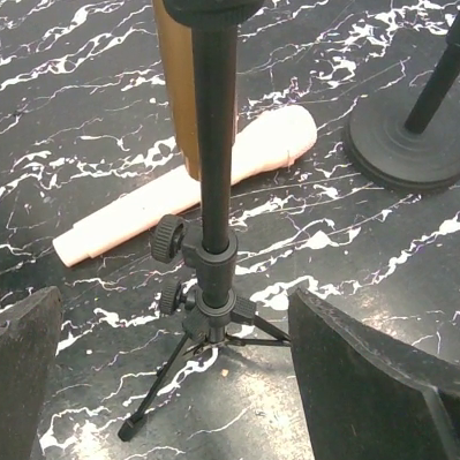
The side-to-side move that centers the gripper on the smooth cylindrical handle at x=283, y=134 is 0.086 metres to the right.
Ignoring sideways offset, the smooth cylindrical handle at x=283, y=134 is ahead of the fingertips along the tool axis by 0.219 metres.
